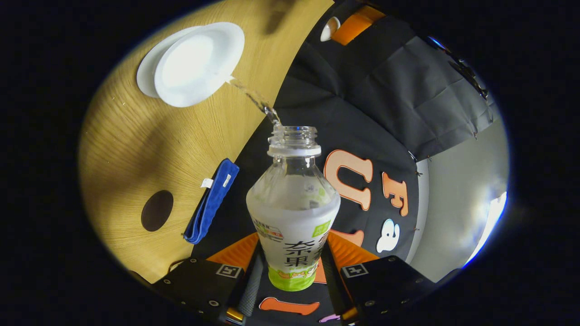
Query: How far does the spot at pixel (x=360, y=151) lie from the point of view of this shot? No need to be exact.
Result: 69 cm
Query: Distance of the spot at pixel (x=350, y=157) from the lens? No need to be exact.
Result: 66 cm
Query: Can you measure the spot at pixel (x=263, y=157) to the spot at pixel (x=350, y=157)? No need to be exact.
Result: 40 cm
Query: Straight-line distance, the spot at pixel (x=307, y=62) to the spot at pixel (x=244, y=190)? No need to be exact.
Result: 83 cm
